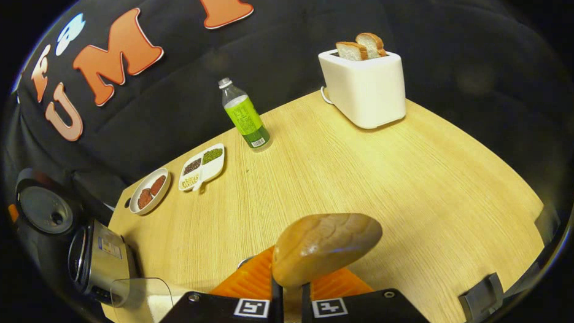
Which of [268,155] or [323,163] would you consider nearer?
[323,163]

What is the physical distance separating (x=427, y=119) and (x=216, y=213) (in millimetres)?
516

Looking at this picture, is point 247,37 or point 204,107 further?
point 204,107

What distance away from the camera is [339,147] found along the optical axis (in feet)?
1.302

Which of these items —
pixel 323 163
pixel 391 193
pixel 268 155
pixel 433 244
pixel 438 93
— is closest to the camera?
pixel 433 244

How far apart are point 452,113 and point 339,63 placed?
0.569 meters

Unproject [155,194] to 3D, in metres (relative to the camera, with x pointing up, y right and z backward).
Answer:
(-0.122, -0.427, -0.531)

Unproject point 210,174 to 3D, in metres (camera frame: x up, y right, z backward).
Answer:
(-0.037, -0.198, -0.485)

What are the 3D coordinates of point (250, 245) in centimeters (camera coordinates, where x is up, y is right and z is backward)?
(-15.5, -6.0, -29.3)

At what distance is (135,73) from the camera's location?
1.540ft

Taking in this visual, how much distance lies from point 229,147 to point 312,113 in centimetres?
27.7

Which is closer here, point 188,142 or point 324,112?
point 324,112

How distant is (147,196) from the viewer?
1.785ft

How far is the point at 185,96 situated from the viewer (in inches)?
23.32

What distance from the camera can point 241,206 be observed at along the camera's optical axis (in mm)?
372

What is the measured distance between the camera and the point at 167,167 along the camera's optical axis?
2.266 feet

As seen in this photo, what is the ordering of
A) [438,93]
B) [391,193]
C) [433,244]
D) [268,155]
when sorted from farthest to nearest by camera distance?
[438,93] > [268,155] > [391,193] > [433,244]

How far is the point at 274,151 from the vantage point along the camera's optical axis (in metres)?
0.474

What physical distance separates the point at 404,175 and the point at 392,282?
188mm

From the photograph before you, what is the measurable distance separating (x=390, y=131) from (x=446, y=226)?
254 mm

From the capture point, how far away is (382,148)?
344 millimetres

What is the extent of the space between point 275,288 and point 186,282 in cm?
30.8

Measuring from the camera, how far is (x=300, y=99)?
0.666 m
